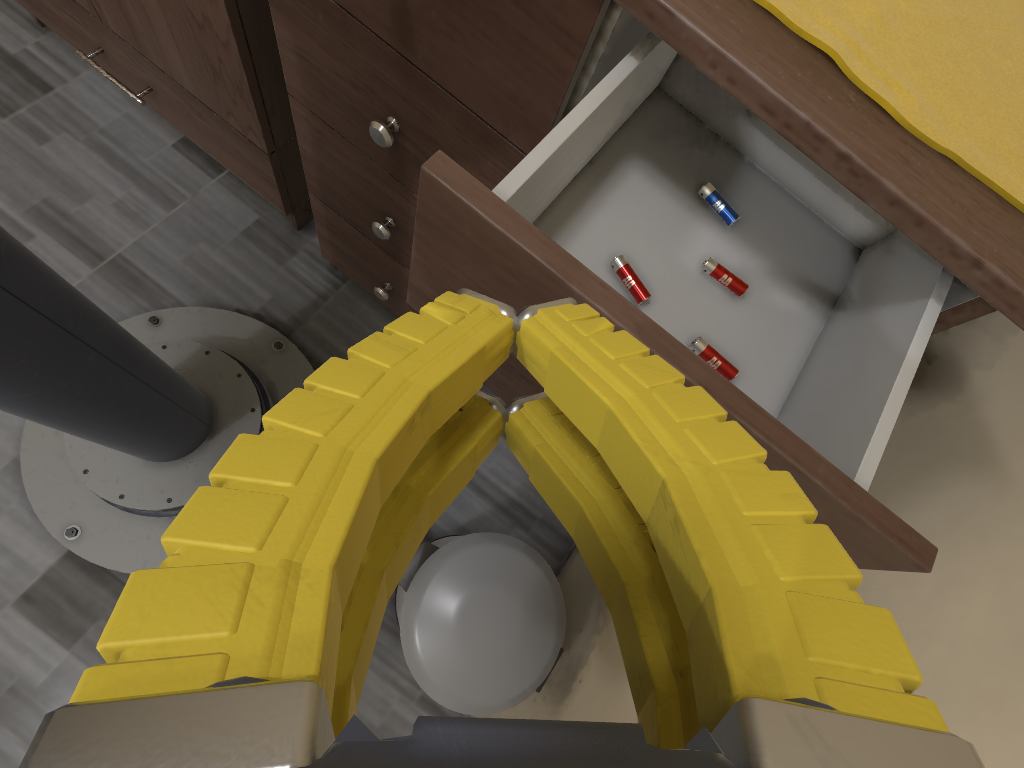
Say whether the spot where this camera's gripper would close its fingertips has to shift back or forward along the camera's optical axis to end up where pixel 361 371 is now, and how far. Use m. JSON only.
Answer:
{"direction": "back", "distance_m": 0.047}

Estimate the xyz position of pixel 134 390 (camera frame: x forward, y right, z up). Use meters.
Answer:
(0.668, -0.486, -0.008)

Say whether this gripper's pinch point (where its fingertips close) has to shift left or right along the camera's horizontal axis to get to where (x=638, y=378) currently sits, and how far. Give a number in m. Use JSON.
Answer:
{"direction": "right", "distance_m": 0.027}

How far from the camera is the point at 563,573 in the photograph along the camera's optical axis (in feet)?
3.757

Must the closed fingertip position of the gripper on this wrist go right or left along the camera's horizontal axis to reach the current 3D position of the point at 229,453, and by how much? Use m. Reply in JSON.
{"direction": "left", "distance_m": 0.042}

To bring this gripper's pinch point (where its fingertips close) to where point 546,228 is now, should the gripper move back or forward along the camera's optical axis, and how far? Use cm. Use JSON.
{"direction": "forward", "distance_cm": 35.0}

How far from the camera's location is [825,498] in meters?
0.312

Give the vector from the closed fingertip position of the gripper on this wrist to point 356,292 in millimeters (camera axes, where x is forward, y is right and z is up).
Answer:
(1096, -372, 215)

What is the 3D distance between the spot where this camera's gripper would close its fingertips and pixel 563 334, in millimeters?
29

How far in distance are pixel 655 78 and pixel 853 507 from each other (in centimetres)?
45.5

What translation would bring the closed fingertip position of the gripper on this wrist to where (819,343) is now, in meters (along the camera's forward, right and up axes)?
(0.379, 0.313, 0.037)

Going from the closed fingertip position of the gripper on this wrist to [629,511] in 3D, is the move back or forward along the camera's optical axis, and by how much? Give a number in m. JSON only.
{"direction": "back", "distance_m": 0.028}

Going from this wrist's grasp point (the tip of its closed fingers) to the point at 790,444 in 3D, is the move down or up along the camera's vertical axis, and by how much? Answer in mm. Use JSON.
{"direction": "down", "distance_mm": 40}

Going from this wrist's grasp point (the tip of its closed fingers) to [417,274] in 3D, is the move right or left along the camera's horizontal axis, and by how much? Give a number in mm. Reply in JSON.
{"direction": "left", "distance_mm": 75}

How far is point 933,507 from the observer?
1.488ft

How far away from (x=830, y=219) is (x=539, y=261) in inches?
18.02

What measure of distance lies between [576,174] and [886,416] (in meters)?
0.344

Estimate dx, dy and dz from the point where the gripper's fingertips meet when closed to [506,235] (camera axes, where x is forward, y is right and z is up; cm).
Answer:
(15.7, -0.2, 8.3)

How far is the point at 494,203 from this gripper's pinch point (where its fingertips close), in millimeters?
190

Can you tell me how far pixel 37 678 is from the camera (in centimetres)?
90.6
